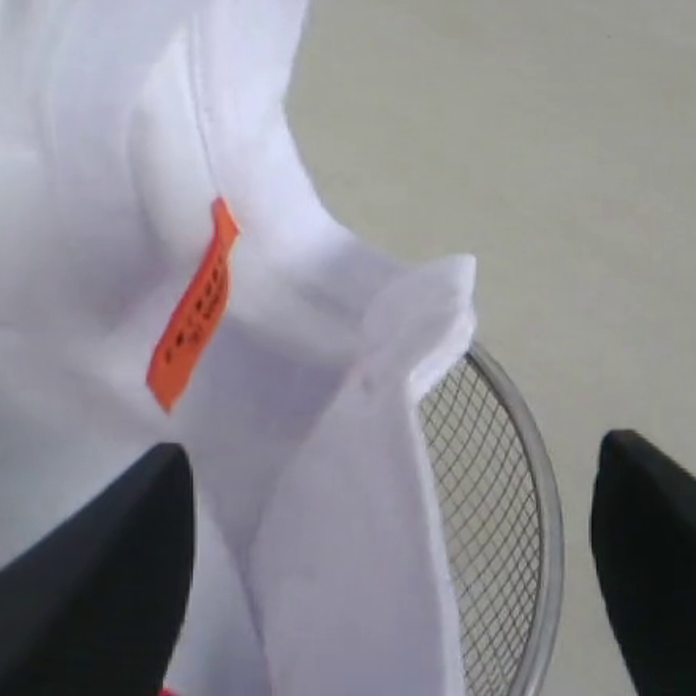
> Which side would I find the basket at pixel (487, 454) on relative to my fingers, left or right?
right
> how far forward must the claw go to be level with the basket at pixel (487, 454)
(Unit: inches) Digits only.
6.6
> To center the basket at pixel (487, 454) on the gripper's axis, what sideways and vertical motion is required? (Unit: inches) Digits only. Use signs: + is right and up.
(1.5, -3.9)
